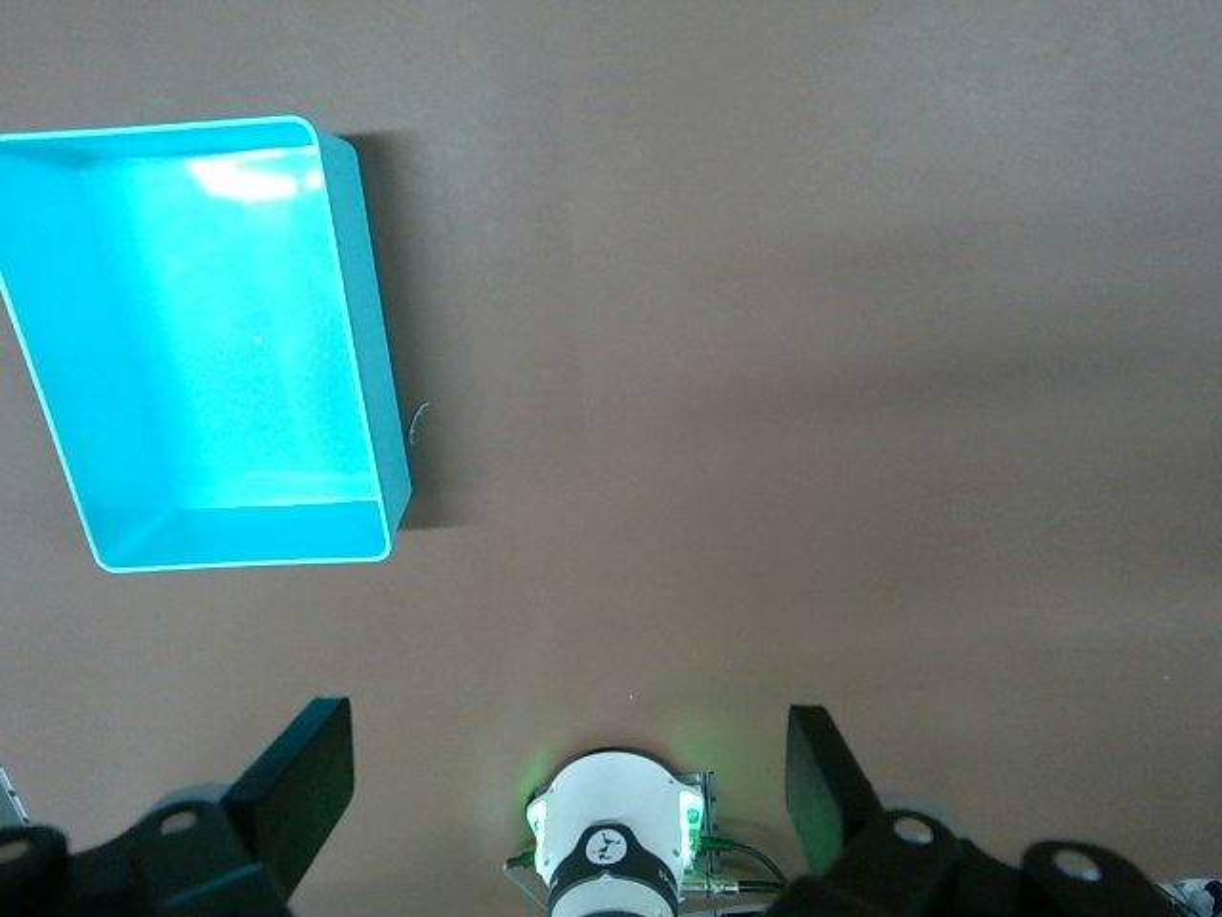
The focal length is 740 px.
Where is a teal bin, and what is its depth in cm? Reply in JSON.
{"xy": [188, 281], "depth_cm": 61.0}
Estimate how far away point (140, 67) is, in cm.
55.2
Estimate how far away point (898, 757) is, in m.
0.782
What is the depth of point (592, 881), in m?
0.645
